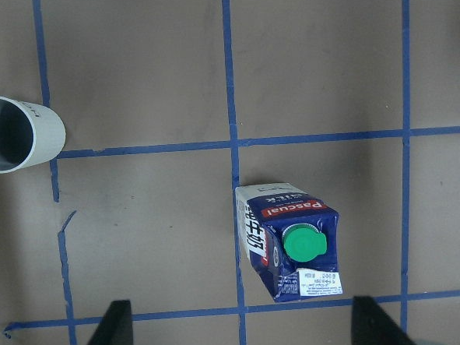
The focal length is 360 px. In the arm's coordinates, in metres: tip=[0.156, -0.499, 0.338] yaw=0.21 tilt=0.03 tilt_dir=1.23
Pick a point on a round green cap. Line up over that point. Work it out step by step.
Round green cap: at (305, 241)
Spot straight below the gripper: (217, 201)
Error right in the image: about 0.070 m
Error up in the image: about -0.009 m
Image right, in the arm's axes = (cos(yaw), sin(yaw)) = (cos(0.21), sin(0.21)) = (0.978, 0.208)
Image up, in the arm's axes = (-sin(yaw), cos(yaw)) = (-0.208, 0.978)
Move = error right * image right + error up * image up = 0.070 * (0.978, 0.208) + (-0.009) * (-0.208, 0.978) = (0.070, 0.006) m
New position = tip + move = (0.156, -0.499) + (0.070, 0.006) = (0.226, -0.493) m
Length of the move = sqrt(0.070^2 + 0.006^2) = 0.070 m
Lined up before the move (within 0.02 m)? 0.070 >= 0.02, so no
